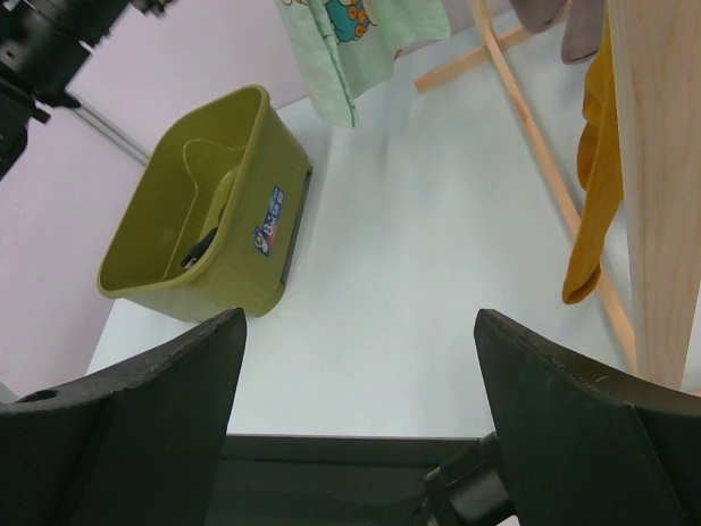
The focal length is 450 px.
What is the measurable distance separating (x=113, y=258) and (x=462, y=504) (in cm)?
63.3

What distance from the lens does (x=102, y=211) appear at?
1039mm

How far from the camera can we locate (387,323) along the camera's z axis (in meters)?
0.570

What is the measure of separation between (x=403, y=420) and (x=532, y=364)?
0.425 meters

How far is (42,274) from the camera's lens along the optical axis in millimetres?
907

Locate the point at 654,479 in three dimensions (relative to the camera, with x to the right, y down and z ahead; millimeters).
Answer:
(44, 32, 64)

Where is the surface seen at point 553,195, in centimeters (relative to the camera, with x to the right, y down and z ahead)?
(24.4, -8.3, 53.6)

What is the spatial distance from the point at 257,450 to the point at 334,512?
0.133m

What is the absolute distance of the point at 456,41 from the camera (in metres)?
0.736

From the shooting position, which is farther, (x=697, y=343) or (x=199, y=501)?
(x=697, y=343)

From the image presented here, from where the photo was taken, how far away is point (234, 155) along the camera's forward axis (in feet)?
2.855

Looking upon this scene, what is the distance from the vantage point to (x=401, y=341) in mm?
550

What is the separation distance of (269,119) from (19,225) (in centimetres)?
59.1

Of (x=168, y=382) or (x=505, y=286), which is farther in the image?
(x=505, y=286)

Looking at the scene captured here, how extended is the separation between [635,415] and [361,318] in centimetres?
52.5

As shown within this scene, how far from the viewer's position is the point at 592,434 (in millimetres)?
81

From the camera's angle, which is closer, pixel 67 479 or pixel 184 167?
pixel 67 479

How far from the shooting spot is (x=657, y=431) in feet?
0.212

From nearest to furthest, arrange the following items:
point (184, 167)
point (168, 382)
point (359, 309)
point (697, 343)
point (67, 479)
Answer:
point (67, 479) → point (168, 382) → point (697, 343) → point (359, 309) → point (184, 167)

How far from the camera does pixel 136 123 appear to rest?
3.633 ft

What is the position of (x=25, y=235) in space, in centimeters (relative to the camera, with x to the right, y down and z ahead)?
(-65.1, -5.4, 88.9)

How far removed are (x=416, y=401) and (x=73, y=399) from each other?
0.470 meters

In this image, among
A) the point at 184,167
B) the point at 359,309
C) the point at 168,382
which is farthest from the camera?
the point at 184,167
